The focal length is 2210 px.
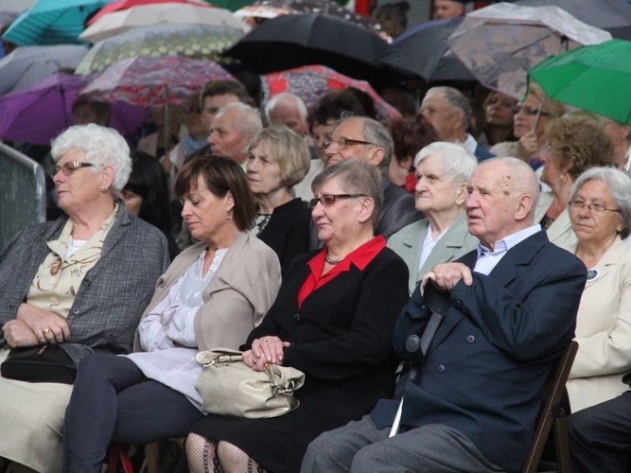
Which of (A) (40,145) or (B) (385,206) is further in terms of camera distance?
(A) (40,145)

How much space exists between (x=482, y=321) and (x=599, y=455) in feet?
3.93

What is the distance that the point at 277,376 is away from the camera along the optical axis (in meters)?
10.4

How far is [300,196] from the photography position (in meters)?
15.2

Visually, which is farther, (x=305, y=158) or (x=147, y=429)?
(x=305, y=158)

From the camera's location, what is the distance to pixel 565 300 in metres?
9.52

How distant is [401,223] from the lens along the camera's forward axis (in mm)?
13124

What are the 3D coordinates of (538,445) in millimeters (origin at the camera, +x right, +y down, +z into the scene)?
(962, 899, 9522)

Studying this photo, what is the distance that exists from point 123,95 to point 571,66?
5249 mm

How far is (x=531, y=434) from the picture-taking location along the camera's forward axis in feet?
31.5

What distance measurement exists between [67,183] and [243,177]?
1.07 metres

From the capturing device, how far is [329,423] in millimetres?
10391

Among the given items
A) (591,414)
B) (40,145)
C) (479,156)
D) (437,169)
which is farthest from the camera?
(40,145)

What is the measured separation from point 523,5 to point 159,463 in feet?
18.8

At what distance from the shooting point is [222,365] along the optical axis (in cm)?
1066

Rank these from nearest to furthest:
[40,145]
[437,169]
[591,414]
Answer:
[591,414] < [437,169] < [40,145]

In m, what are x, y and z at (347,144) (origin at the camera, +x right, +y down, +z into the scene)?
(0.20, -0.58, 13.94)

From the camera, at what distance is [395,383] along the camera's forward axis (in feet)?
35.7

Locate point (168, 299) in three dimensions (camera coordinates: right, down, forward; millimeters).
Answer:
(-796, 342, 12001)

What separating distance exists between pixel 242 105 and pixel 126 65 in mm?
2138

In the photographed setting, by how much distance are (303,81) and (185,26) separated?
139 centimetres

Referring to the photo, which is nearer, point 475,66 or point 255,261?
point 255,261

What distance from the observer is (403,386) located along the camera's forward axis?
10312mm
